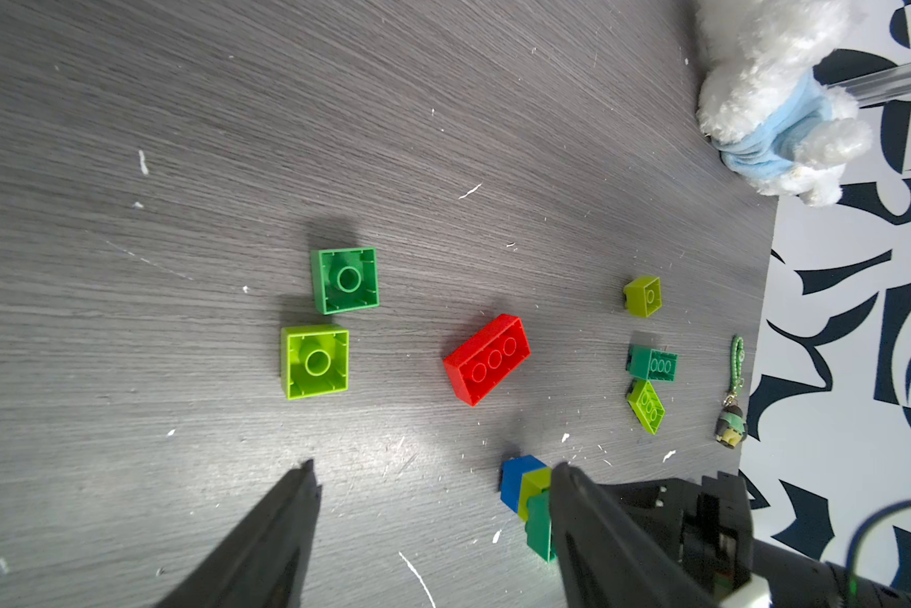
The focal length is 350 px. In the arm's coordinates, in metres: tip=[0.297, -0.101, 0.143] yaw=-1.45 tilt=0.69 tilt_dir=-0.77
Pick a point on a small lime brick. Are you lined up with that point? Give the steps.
Small lime brick: at (643, 292)
Where the gripper would land if it went straight down: (316, 382)
Offset right in the picture ≈ 0.325 m
Offset up in the picture ≈ 0.034 m
Picture right, in the arm's axes = (cos(yaw), sin(yaw)) = (cos(-1.45), sin(-1.45)) = (0.121, -0.993)
Picture up, in the arm's axes = (-sin(yaw), cos(yaw)) = (0.993, 0.121)
Move = offset right · picture right + offset up · picture up = 0.325 · (0.121, -0.993) + 0.034 · (0.993, 0.121) = (0.073, -0.319) m
Target = tip + move = (0.297, -0.101) + (0.073, -0.319) = (0.370, -0.420) m
Length of the move = √(0.073² + (-0.319)²) = 0.327 m
Lined up (within 0.02 m)? 0.327 ≥ 0.02, so no
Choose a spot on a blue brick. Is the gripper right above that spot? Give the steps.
Blue brick: at (517, 467)
Where the gripper would land if it went straight down: (316, 382)
Offset right in the picture ≈ 0.162 m
Offset up in the picture ≈ -0.094 m
Picture right, in the arm's axes = (cos(yaw), sin(yaw)) = (cos(-1.45), sin(-1.45)) = (0.121, -0.993)
Picture up, in the arm's axes = (-sin(yaw), cos(yaw)) = (0.993, 0.121)
Move = offset right · picture right + offset up · picture up = 0.162 · (0.121, -0.993) + (-0.094) · (0.993, 0.121) = (-0.074, -0.172) m
Target = tip + move = (0.297, -0.101) + (-0.074, -0.172) = (0.223, -0.273) m
Length of the move = √((-0.074)² + (-0.172)²) = 0.187 m
Lined up (within 0.02 m)? 0.187 ≥ 0.02, so no
